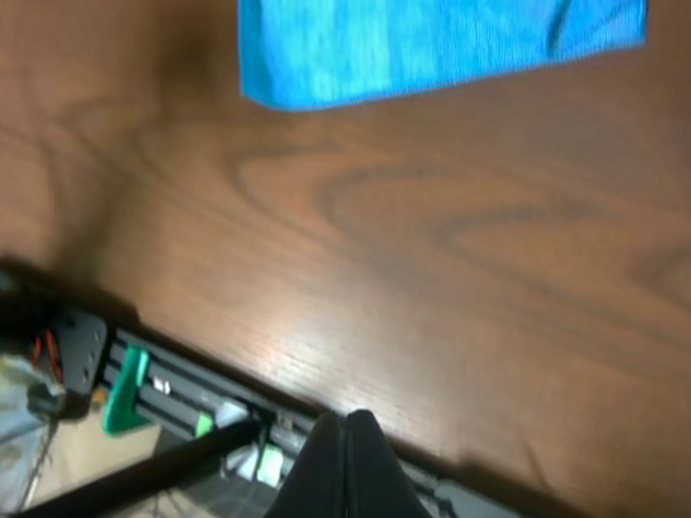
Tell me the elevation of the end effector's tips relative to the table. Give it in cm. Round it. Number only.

27

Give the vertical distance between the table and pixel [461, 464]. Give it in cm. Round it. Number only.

0

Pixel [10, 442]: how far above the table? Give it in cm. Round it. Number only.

2

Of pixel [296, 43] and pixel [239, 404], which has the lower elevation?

pixel [296, 43]

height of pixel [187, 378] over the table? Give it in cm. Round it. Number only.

2

